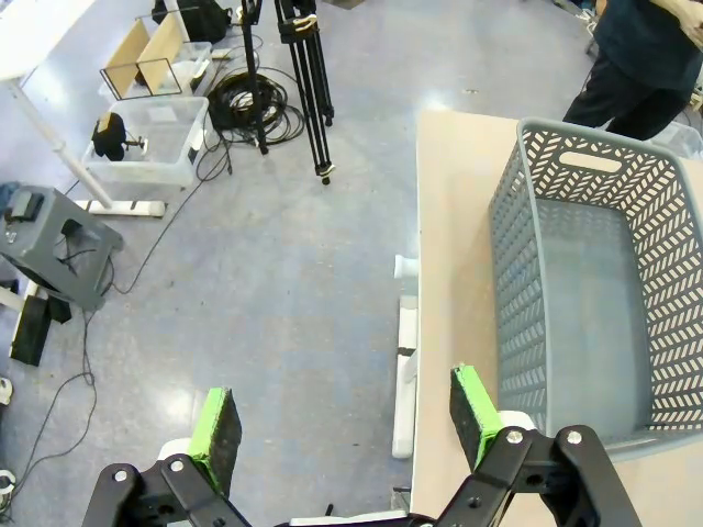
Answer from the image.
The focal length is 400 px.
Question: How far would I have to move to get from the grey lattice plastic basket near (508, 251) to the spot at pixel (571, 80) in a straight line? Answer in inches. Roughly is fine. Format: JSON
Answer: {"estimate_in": 78}

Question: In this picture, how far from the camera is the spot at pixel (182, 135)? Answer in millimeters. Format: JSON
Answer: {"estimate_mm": 1577}

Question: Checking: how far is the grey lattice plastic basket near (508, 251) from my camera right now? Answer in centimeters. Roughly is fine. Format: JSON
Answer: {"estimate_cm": 37}

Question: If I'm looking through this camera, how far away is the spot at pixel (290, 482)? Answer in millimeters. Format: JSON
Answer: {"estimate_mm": 1092}

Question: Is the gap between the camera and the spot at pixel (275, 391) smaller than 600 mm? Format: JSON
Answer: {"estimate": false}

